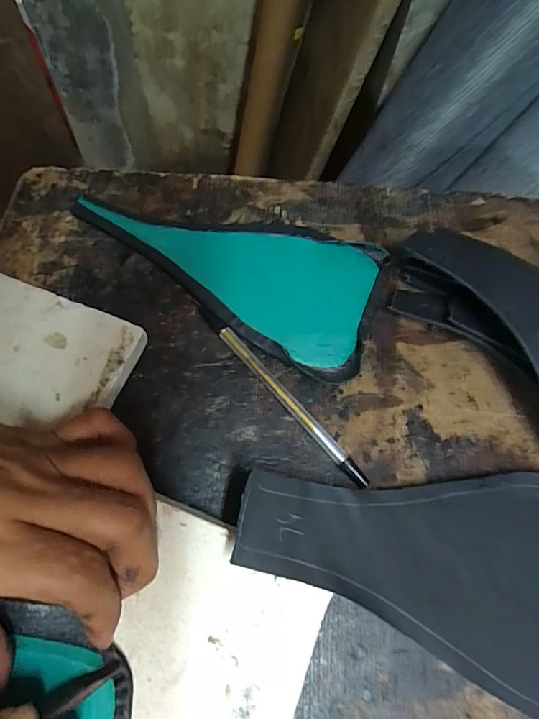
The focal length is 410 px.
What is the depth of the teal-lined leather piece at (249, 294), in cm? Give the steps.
Edge pixels: (73, 212), (380, 269)
Physical size ≈ 19.8 cm
Size in the image = √((380 - 73)² + (269 - 212)²) = 312 px
Depth = focal length · physical size / size in the image = 410 · 19.8 / 312 = 26.0 cm
